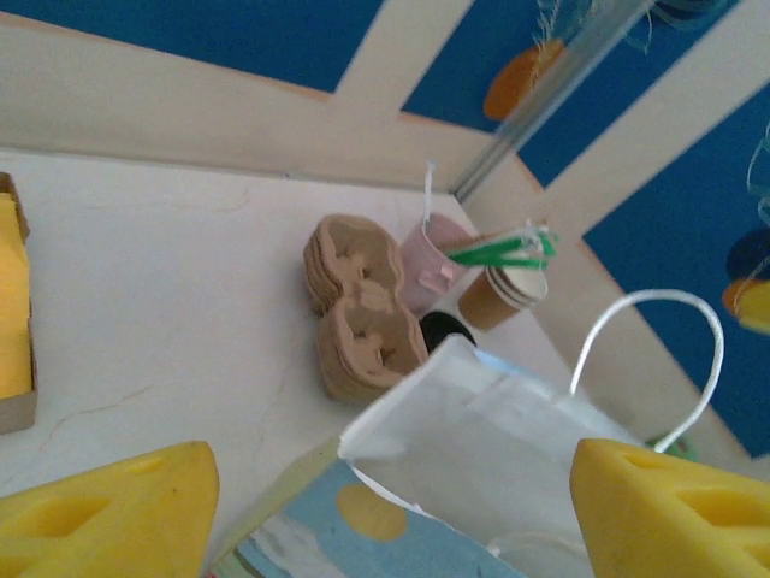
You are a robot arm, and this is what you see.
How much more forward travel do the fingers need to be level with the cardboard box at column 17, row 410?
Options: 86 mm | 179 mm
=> 179 mm
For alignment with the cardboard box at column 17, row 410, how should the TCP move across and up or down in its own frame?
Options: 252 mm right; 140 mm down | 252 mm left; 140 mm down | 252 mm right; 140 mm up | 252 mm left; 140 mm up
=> 252 mm left; 140 mm down
